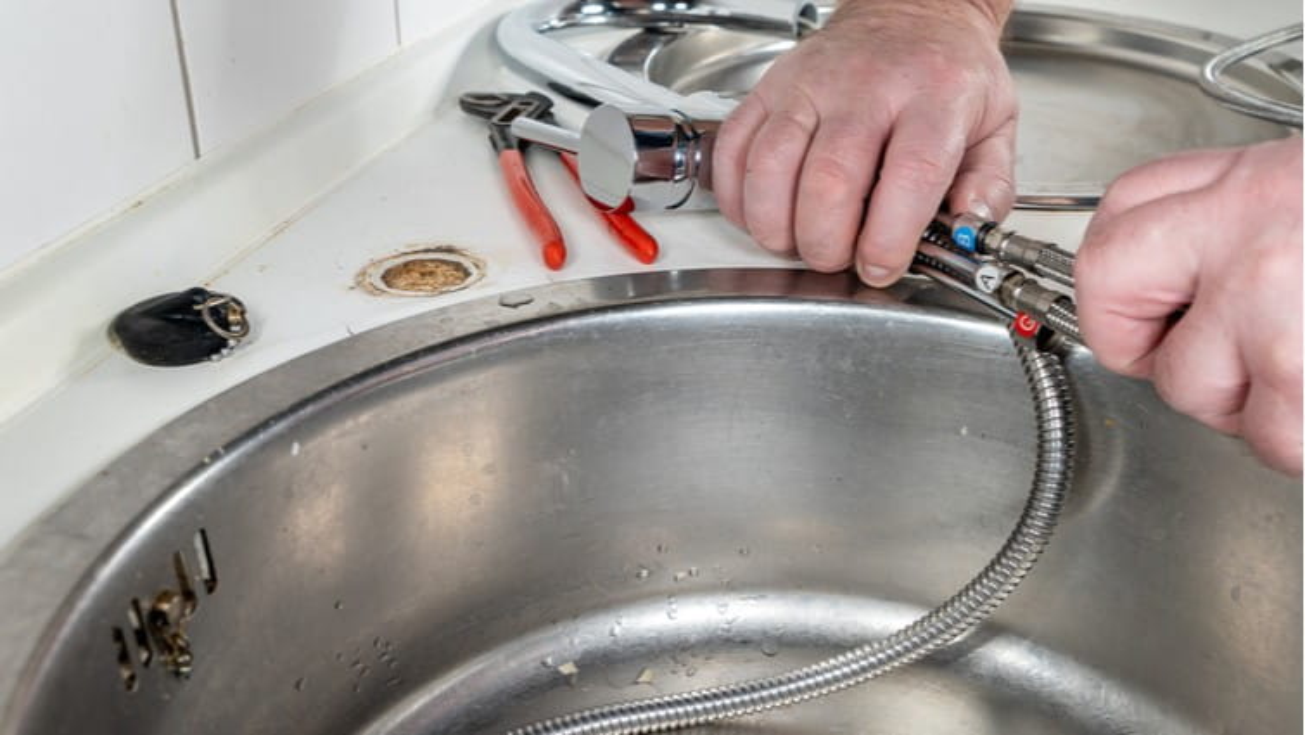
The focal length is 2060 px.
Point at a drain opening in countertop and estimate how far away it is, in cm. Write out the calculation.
Location: (422, 272)
Edge pixels: (356, 279), (484, 267)
Span in the image = sqrt((484 - 356)**2 + (279 - 267)**2) = 129 px
Actual span ~ 7.9 cm
Distance from the camera = focal length * actual span / span in the image = 2060 * 7.9 / 129 = 126.2 cm
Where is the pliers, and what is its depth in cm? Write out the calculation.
Location: (524, 184)
Edge pixels: (472, 92), (640, 262)
Span in the image = sqrt((640 - 472)**2 + (262 - 92)**2) = 239 px
Actual span ~ 15.6 cm
Distance from the camera = focal length * actual span / span in the image = 2060 * 15.6 / 239 = 134.5 cm
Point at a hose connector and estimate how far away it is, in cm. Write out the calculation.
Location: (1010, 246)
Edge pixels: (939, 218), (1072, 272)
Span in the image = sqrt((1072 - 939)**2 + (272 - 218)**2) = 144 px
Actual span ~ 8.0 cm
Distance from the camera = focal length * actual span / span in the image = 2060 * 8.0 / 144 = 114.4 cm
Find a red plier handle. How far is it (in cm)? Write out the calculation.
Location: (533, 208)
Edge pixels: (503, 149), (560, 267)
Span in the image = sqrt((560 - 503)**2 + (267 - 149)**2) = 131 px
Actual span ~ 8.3 cm
Distance from the camera = focal length * actual span / span in the image = 2060 * 8.3 / 131 = 130.5 cm
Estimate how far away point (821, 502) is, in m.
1.332
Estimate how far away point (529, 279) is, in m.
1.257
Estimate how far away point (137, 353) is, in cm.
113.7
